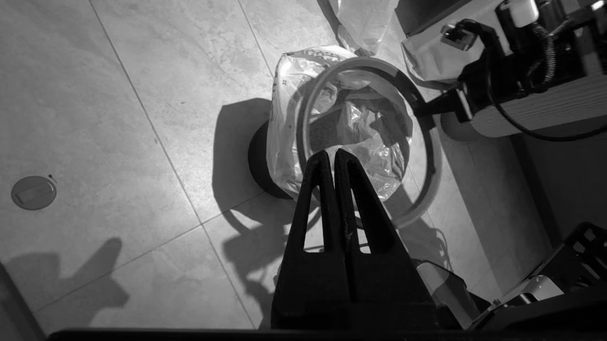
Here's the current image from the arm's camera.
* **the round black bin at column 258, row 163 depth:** 66.7 cm
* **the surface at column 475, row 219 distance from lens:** 106.0 cm
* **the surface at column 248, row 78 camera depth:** 74.5 cm
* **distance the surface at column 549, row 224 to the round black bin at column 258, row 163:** 120.7 cm
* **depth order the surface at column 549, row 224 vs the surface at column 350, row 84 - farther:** the surface at column 549, row 224
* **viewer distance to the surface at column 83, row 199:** 56.6 cm
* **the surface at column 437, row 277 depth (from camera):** 59.3 cm
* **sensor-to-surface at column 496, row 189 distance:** 113.3 cm
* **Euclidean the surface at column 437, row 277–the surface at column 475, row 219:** 58.5 cm
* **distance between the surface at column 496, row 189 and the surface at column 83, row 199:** 127.6 cm
